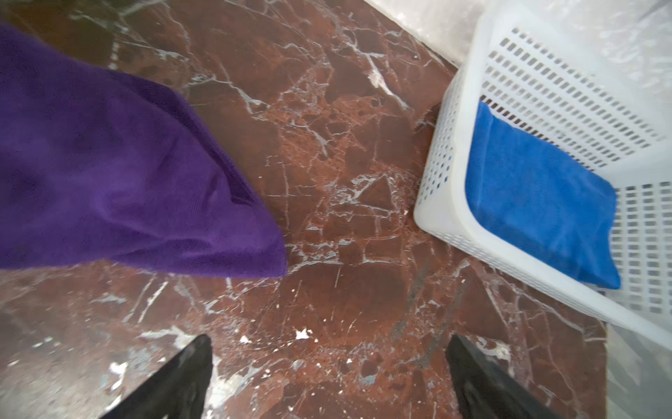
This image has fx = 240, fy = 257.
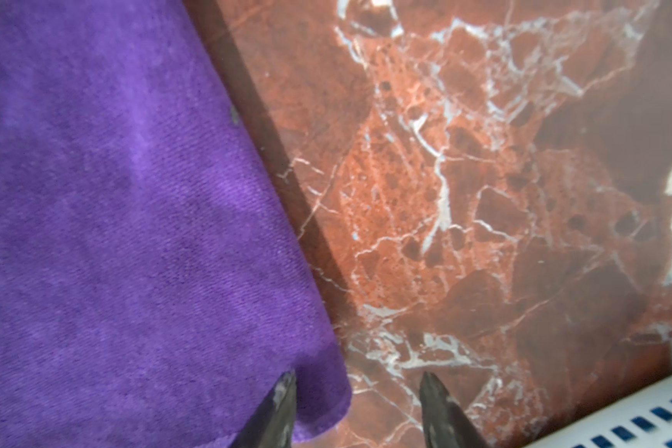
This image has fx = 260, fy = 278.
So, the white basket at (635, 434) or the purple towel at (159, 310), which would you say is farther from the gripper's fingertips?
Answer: the white basket
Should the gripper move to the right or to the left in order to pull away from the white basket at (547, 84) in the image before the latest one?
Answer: left
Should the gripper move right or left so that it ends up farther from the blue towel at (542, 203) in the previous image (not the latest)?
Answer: left
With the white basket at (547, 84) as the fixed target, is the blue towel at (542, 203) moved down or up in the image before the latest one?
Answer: up
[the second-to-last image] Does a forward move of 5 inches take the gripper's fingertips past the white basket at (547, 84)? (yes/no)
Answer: no
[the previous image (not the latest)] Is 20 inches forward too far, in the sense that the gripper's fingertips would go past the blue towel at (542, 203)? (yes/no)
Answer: yes
